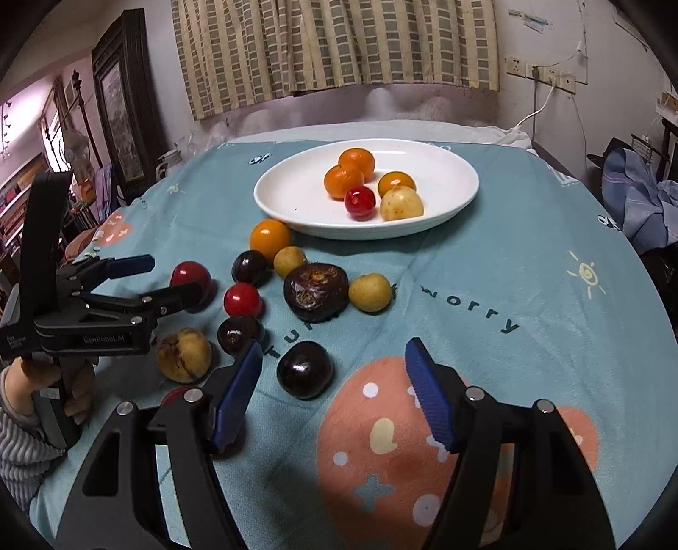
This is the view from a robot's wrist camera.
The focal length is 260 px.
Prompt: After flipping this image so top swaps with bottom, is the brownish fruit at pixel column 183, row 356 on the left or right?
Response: left

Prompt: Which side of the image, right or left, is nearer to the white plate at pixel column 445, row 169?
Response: right

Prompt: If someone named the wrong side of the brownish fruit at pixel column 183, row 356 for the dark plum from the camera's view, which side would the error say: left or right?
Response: left

